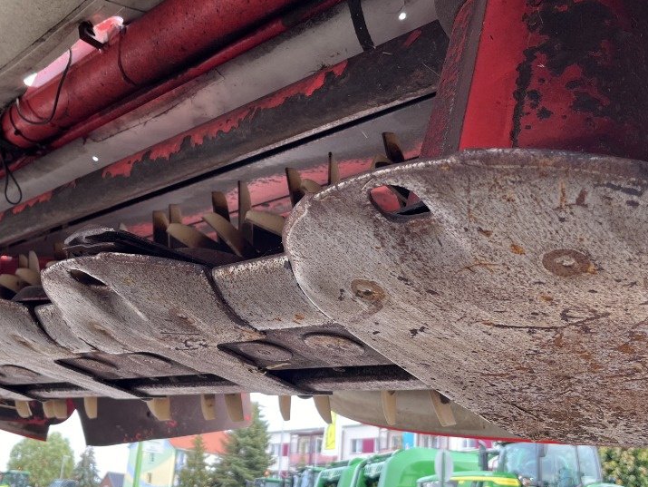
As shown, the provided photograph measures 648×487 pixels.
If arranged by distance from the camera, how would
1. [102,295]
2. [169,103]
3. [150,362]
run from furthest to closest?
[169,103]
[150,362]
[102,295]

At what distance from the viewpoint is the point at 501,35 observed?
49.9 inches

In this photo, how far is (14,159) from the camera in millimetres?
2815

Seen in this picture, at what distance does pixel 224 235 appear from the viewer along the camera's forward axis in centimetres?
186

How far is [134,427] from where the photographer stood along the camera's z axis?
4145 millimetres

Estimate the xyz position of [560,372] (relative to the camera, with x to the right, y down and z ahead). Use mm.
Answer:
(379, 208, 1208)

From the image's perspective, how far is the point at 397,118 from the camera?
7.53 feet

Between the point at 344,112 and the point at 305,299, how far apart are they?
0.71m

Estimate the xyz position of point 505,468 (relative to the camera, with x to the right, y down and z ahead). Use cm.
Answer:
(303, 378, 1246)

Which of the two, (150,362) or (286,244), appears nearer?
(286,244)

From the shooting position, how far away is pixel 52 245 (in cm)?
355

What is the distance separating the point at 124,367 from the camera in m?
2.21

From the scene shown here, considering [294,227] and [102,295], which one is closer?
[294,227]

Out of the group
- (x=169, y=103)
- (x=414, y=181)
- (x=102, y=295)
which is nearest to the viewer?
(x=414, y=181)

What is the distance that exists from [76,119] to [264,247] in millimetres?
1066

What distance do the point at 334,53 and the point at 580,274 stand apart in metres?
1.40

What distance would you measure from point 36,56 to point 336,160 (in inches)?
42.1

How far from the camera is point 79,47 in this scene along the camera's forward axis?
247 cm

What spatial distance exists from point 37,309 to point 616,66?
5.32 ft

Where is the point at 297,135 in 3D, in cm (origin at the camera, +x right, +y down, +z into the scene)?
(-8, -32, 221)

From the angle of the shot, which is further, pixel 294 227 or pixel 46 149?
pixel 46 149

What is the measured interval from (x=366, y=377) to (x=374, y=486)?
14.8m

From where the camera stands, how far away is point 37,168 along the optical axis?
115 inches
